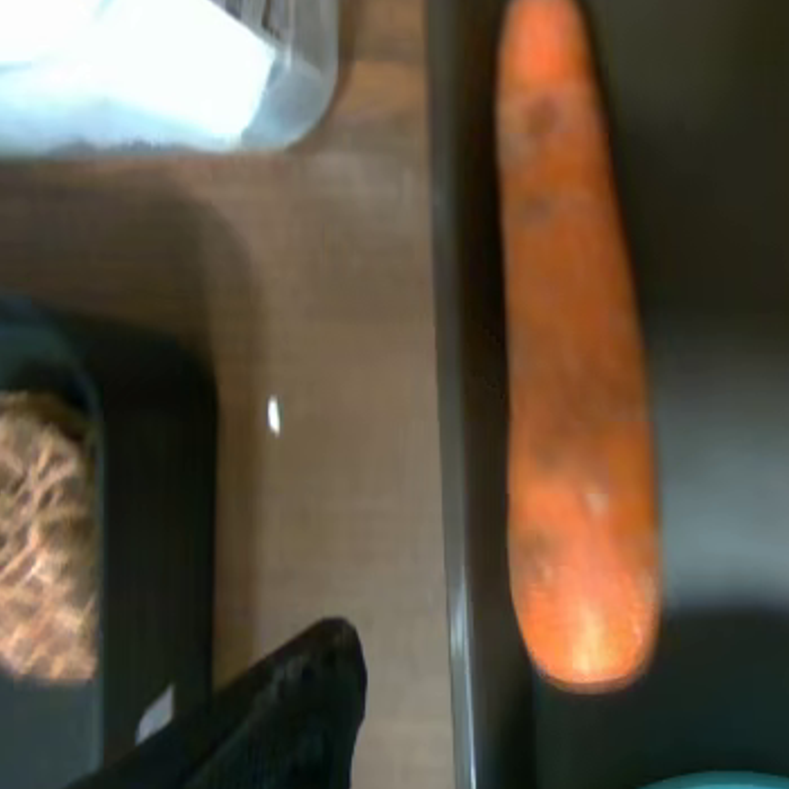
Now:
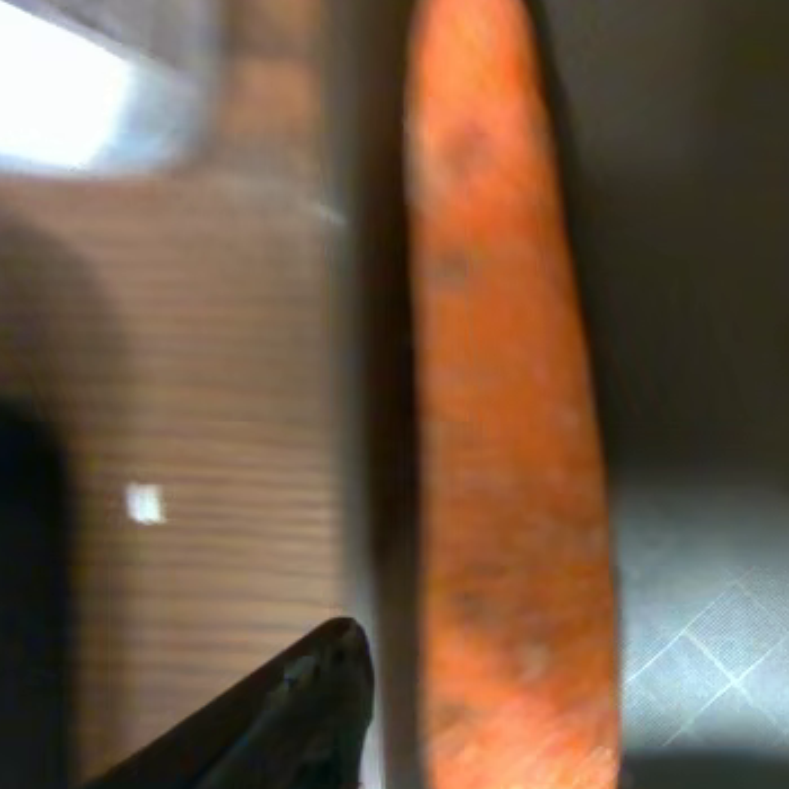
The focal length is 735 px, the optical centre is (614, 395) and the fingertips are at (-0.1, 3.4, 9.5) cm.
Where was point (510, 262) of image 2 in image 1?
[576, 206]
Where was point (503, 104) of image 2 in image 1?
[567, 88]
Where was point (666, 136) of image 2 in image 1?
[689, 110]
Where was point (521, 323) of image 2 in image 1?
[585, 250]
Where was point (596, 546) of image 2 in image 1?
[641, 419]
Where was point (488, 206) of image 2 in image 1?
[558, 164]
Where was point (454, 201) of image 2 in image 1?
[533, 162]
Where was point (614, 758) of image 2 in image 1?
[657, 582]
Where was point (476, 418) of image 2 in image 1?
[551, 321]
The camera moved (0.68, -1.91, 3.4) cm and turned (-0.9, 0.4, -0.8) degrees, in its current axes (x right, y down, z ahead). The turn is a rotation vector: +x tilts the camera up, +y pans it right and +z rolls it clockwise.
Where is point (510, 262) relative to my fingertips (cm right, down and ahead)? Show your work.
In image 1: (576, 206)
Lens distortion: small
With the camera's turn undone = (576, 206) rotated by (0.9, -0.4, 0.8) degrees = (573, 193)
Parallax in y = 193 - 262 = -69 px
Pixels from centre = 193 - 395 = -202 px
Depth = (focal length * move down - pixels from centre * move ahead) / parallax = (735 * (-1.91) - (-202) * 3.4) / (-69) = (-1403.85 - (-686.8)) / (-69) = -717.05 / (-69) = 10.4 cm
Right of the camera = (x - centre x) * depth / focal length = (510 - 614) * 10.4 / 735 = -1.5 cm
Down from the camera = (y - centre y) * depth / focal length = (262 - 395) * 10.4 / 735 = -1.9 cm
From the fingertips = (right, down, depth) - fingertips = (-1.5, -1.9, 10.4) - (-0.1, 3.4, 9.5) = (-1.4, -5.3, 0.9) cm
Between the fingers? no
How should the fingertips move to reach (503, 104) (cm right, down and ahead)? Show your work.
In image 1: (567, 88)
Lens distortion: small
With the camera's turn undone = (567, 88) rotated by (0.9, -0.4, 0.8) degrees = (566, 74)
Parallax in x = 566 - 503 = 63 px
Pixels from centre = 566 - 614 = -48 px
Depth = (focal length * move right - pixels from centre * move ahead) / parallax = (735 * 0.68 - (-48) * 3.4) / 63 = (499.8 - (-163.2)) / 63 = 663 / 63 = 10.5 cm
Right of the camera = (x - centre x) * depth / focal length = (503 - 614) * 10.5 / 735 = -1.6 cm
Down from the camera = (y - centre y) * depth / focal length = (104 - 395) * 10.5 / 735 = -4.2 cm
From the fingertips = (right, down, depth) - fingertips = (-1.6, -4.2, 10.5) - (-0.1, 3.4, 9.5) = (-1.5, -7.6, 1.0) cm
Between the fingers? no
